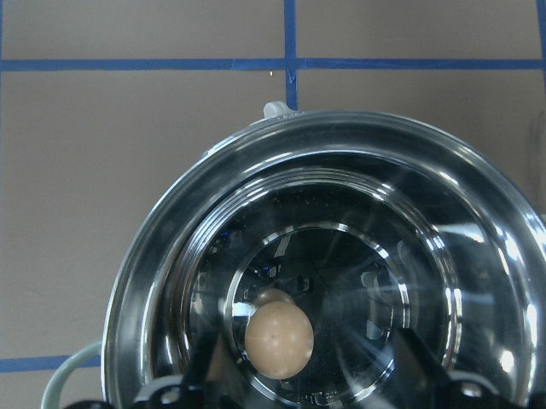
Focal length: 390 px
- camera range to the egg at (279, 340): 0.233 m
- the egg at (279, 340) est. width: 0.042 m
